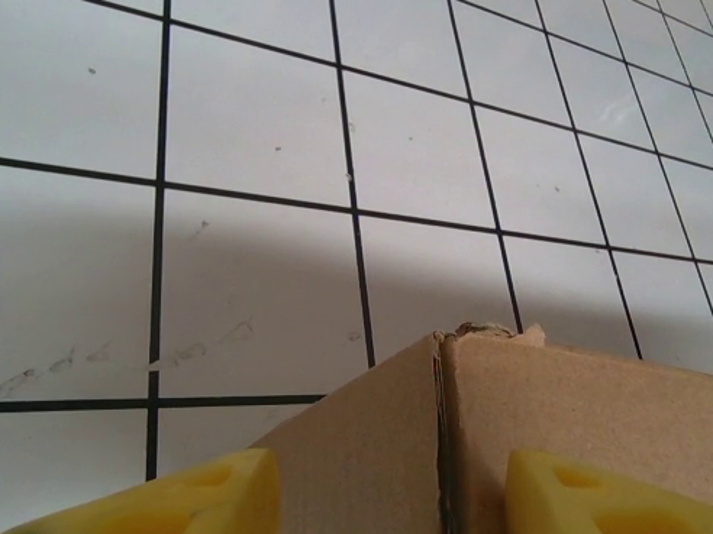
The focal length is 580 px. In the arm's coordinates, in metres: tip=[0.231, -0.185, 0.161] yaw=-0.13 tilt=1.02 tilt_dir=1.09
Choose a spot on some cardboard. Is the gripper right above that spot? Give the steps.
Cardboard: at (393, 462)
Where the gripper would land: (185, 522)
Gap right in the image ≈ 0.007 m
Gap up in the image ≈ 0.004 m
Image right, in the arm's axes = (cos(yaw), sin(yaw)) = (cos(-0.13), sin(-0.13)) = (0.992, -0.130)
Image up, in the arm's axes = (-sin(yaw), cos(yaw)) = (0.130, 0.992)
Move = gap right × image right + gap up × image up = 0.007 × (0.992, -0.130) + 0.004 × (0.130, 0.992) = (0.007, 0.003) m
New position = tip + move = (0.231, -0.185) + (0.007, 0.003) = (0.238, -0.182) m
Length of the move = √(0.007² + 0.003²) = 0.008 m
Lined up (within 0.02 m)? 0.008 < 0.02, so yes
